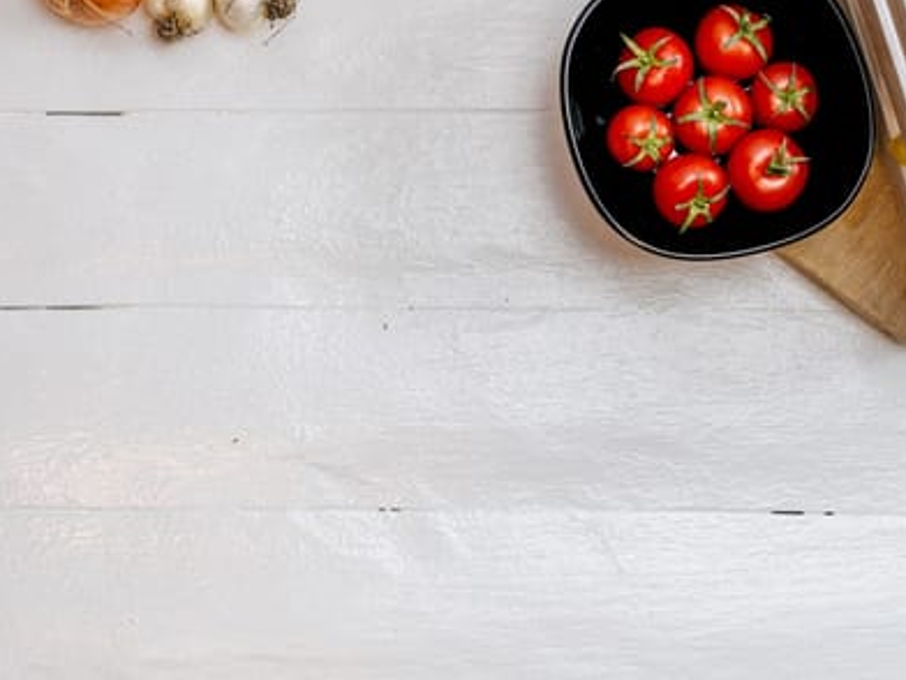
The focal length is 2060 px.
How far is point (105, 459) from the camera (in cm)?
103.8
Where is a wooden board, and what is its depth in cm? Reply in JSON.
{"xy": [877, 211], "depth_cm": 103.1}
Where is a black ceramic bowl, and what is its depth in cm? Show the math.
Position in the image: (793, 40)
Edges: (567, 42), (872, 146)
Size in pixels = √((872 - 567)² + (146 - 42)²) = 322 px
Physical size ≈ 15.9 cm
Depth = focal length · physical size / size in pixels = 2060 · 15.9 / 322 = 101.7 cm
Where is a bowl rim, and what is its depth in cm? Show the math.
Position in the image: (581, 130)
Edges: (558, 100), (877, 100)
Size in pixels = 877 - 558 = 319 px
Physical size ≈ 15.3 cm
Depth = focal length · physical size / size in pixels = 2060 · 15.3 / 319 = 98.8 cm
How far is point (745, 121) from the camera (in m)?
1.000
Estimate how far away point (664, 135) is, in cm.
99.2
